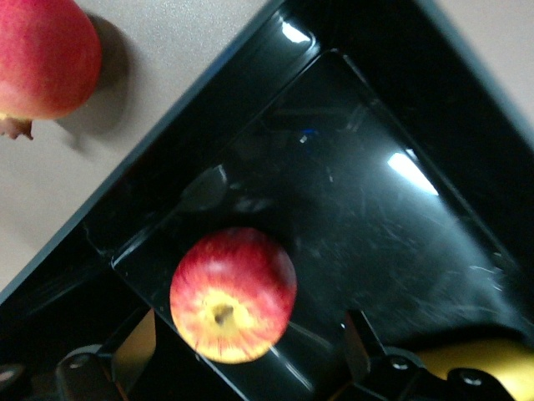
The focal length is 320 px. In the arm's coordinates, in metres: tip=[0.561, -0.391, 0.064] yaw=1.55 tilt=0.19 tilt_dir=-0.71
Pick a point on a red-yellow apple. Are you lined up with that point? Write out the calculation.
Red-yellow apple: pixel (233, 294)
Spot straight below the gripper: (249, 326)
Error right in the image: about -0.007 m
Error up in the image: about 0.018 m
Image right, in the arm's axes = (cos(yaw), sin(yaw)) = (cos(1.55), sin(1.55)) = (0.021, 1.000)
Image up, in the arm's axes = (-sin(yaw), cos(yaw)) = (-1.000, 0.021)
Move = error right * image right + error up * image up = -0.007 * (0.021, 1.000) + 0.018 * (-1.000, 0.021) = (-0.018, -0.007) m
New position = tip + move = (0.561, -0.391) + (-0.018, -0.007) = (0.543, -0.398) m
Length of the move = sqrt((-0.018)^2 + (-0.007)^2) = 0.019 m
Lined up (within 0.02 m)? 0.019 < 0.02, so yes
